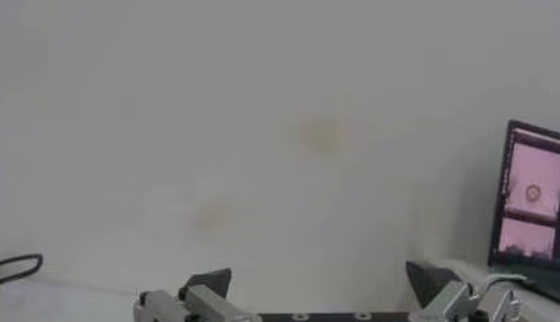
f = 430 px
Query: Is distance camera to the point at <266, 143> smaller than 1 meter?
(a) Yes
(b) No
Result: a
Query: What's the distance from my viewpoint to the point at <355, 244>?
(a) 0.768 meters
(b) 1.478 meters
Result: a
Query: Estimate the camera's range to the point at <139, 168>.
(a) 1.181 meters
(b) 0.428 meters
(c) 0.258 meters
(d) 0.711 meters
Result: d
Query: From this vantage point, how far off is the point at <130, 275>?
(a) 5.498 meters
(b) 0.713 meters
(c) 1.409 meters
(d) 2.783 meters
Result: b
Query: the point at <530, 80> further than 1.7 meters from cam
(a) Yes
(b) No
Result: b
